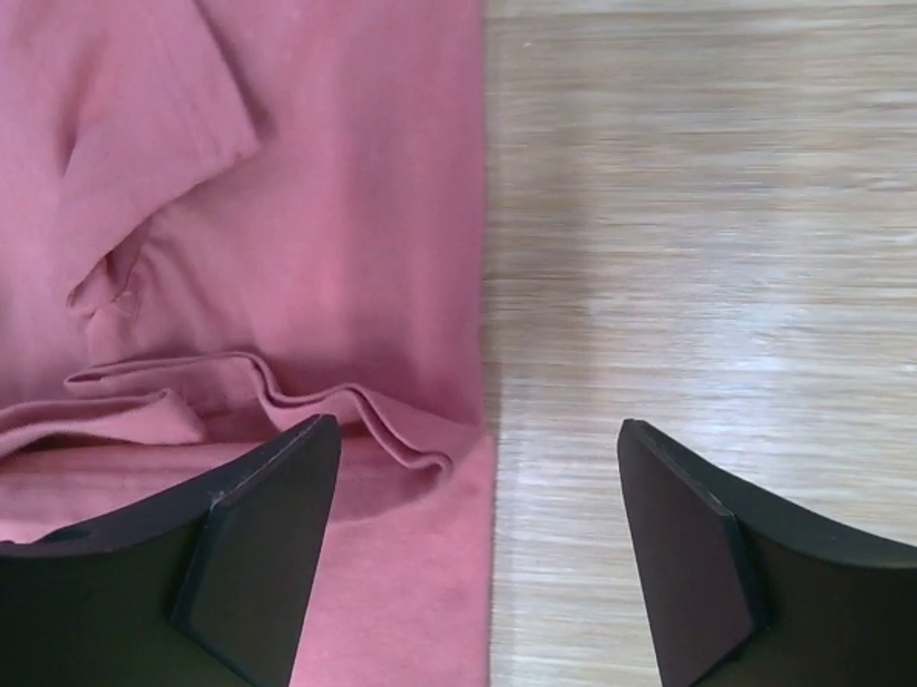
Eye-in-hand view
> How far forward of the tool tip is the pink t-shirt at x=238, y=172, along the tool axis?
9.4 centimetres.
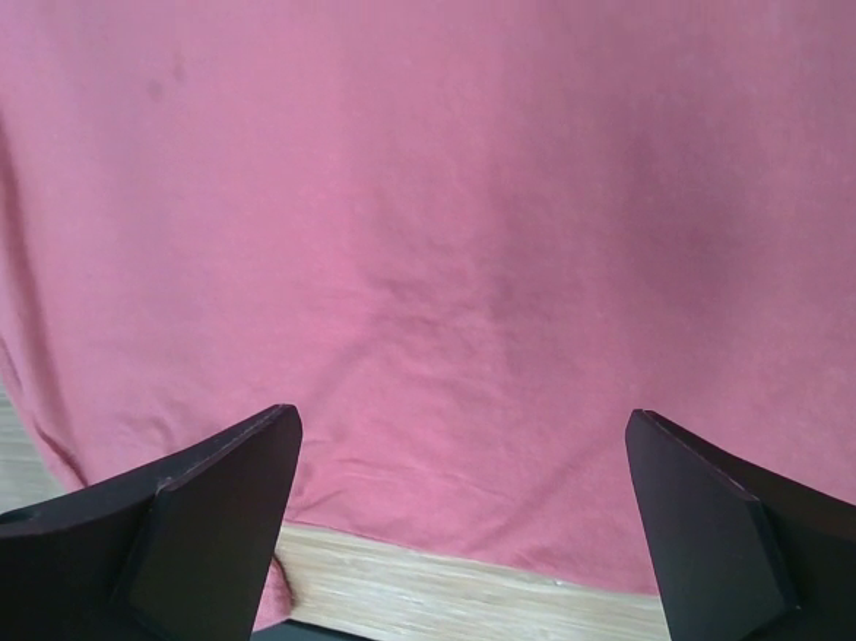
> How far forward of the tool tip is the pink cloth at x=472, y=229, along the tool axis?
11.1 centimetres.
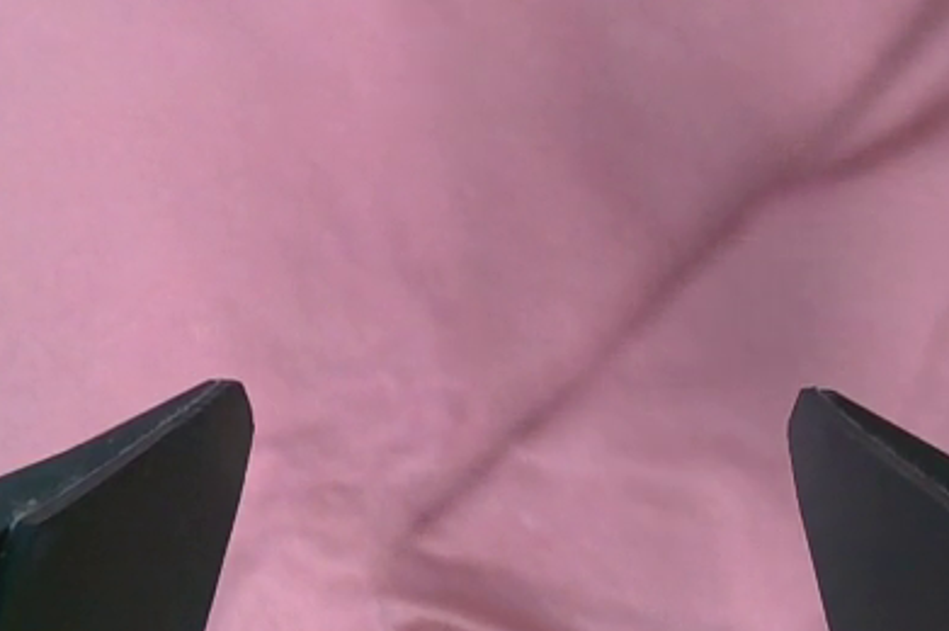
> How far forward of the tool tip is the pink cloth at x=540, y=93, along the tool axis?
10.3 centimetres.
